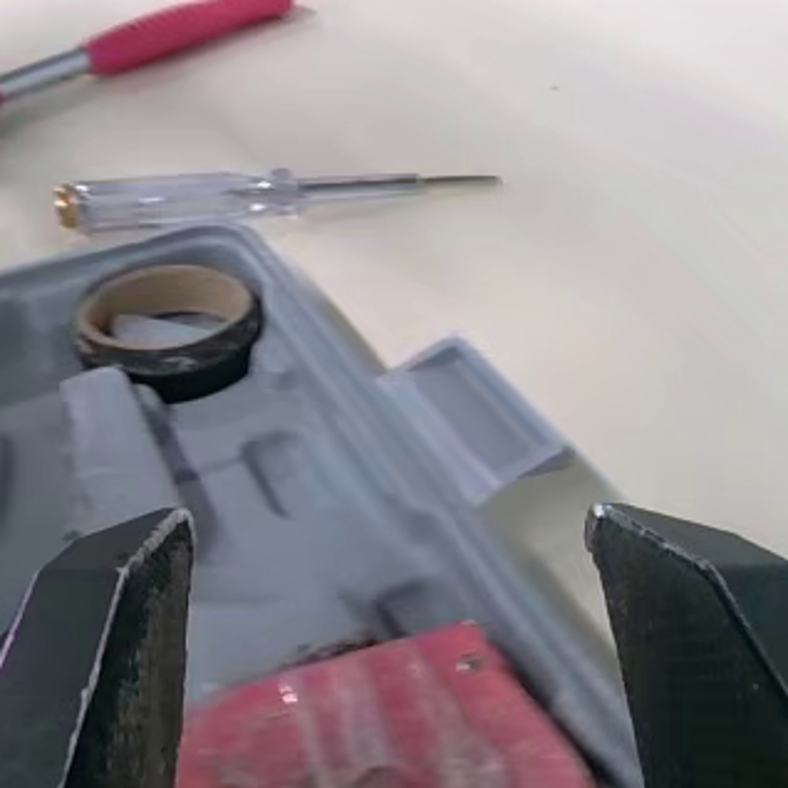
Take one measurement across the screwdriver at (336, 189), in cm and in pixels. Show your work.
Actual size ≈ 13.1 cm
Endpoints: (55, 210), (498, 178)
Size in pixels = √((498 − 55)² + (210 − 178)²) = 444 px
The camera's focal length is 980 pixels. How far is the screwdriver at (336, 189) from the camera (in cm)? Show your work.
Distance = focal length × actual size / size in pixels = 980 × 13.1 / 444 = 28.9 cm
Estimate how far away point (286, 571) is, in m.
0.171
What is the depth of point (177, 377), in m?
0.201
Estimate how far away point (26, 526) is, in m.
0.187
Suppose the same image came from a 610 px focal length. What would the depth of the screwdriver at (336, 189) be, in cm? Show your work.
Distance = focal length × actual size / size in pixels = 610 × 13.1 / 444 = 18.0 cm
